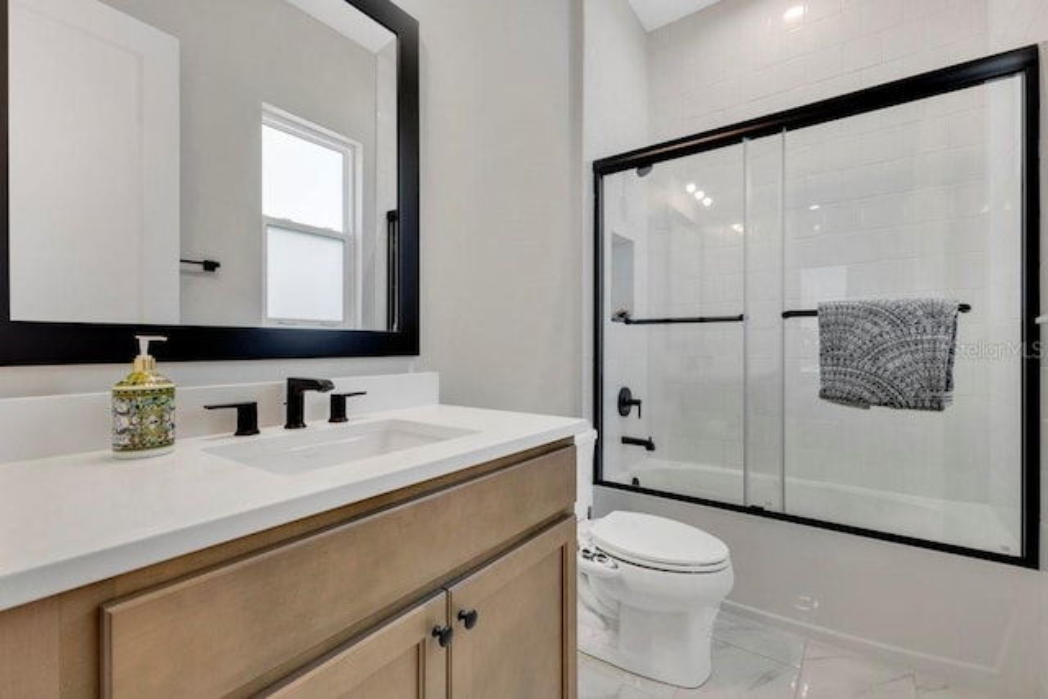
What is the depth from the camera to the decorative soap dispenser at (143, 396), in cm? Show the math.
Opposite edges: (143, 335), (143, 456)
Actual size parallel to the image plane ≈ 18.2 cm
Size in pixels = 456 − 335 = 121 px
Focal length ≈ 500 px
Distance from the camera = focal length × actual size ÷ size in pixels = 500 × 18.2 ÷ 121 = 75.2 cm
